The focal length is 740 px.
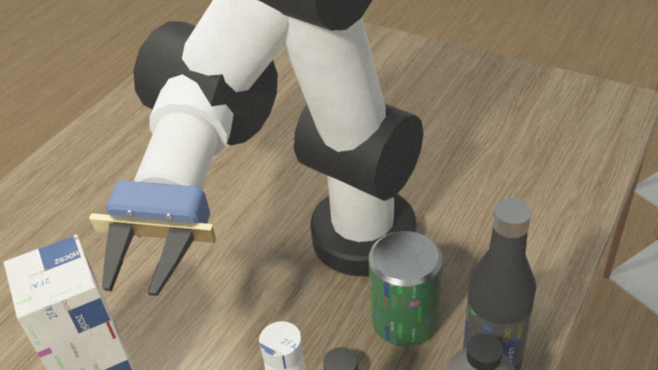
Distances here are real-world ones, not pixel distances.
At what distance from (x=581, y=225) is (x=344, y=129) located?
0.36m

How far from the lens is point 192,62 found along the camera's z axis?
690 mm

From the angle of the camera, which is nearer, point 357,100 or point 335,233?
point 357,100

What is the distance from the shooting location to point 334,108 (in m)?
0.71

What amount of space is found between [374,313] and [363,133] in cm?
19.5

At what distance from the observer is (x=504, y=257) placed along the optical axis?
2.083 feet

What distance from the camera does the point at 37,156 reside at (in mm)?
1082

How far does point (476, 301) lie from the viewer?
2.213 ft

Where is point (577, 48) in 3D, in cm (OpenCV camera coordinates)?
(90.0, -49.6, 268.9)

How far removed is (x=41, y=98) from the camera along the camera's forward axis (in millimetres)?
2680

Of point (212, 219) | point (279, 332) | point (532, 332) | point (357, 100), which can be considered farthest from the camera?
point (212, 219)

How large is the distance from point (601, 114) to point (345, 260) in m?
0.47

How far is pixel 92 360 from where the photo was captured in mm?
676

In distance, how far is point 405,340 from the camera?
78.6 cm

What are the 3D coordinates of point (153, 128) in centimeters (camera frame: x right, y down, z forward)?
(-16.6, -5.3, 70.5)

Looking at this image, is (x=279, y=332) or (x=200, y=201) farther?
(x=200, y=201)

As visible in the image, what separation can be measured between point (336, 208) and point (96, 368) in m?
0.31
